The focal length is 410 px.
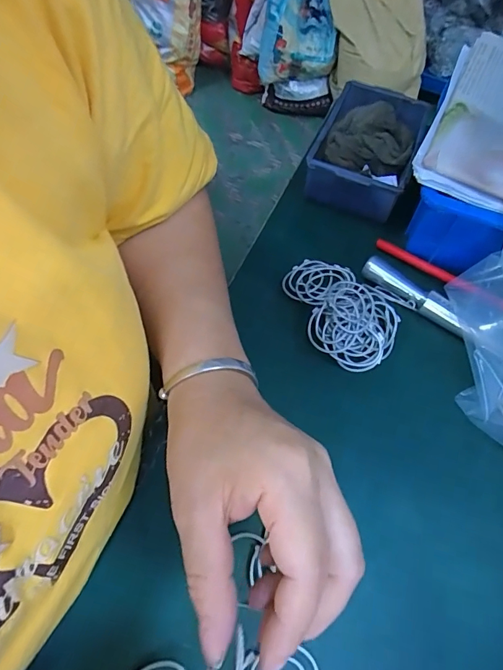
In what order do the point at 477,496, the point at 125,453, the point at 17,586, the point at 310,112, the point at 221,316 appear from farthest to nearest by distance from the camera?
the point at 310,112, the point at 477,496, the point at 221,316, the point at 125,453, the point at 17,586

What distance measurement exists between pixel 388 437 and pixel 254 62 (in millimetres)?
1753

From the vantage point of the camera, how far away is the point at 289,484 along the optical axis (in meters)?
0.169

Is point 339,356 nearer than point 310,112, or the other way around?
point 339,356

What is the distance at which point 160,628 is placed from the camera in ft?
0.868

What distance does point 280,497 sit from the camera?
0.167 m

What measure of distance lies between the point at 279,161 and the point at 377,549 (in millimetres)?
1457

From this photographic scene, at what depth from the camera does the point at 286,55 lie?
1.425 m

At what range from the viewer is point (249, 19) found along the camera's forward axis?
5.164 feet

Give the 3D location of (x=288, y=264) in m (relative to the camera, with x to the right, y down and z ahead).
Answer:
(0.034, -0.065, 0.371)

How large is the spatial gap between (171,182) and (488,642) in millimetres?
337

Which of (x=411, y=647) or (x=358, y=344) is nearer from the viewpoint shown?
(x=411, y=647)

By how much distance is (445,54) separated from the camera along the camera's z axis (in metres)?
1.448

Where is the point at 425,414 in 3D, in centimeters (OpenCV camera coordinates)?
(14.0, 6.2, 32.5)

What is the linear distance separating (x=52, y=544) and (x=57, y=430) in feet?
0.179

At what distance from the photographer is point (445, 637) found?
0.854ft

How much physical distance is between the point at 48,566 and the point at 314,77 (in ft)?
5.640

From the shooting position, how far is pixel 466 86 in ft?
1.063

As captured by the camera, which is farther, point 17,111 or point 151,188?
point 151,188

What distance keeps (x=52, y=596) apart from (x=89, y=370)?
108 mm

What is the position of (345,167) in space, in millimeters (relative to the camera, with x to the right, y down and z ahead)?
(86, -153, 360)

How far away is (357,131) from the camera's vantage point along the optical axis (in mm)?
382

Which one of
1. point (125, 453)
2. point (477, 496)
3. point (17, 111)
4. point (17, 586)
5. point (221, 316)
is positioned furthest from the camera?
point (477, 496)
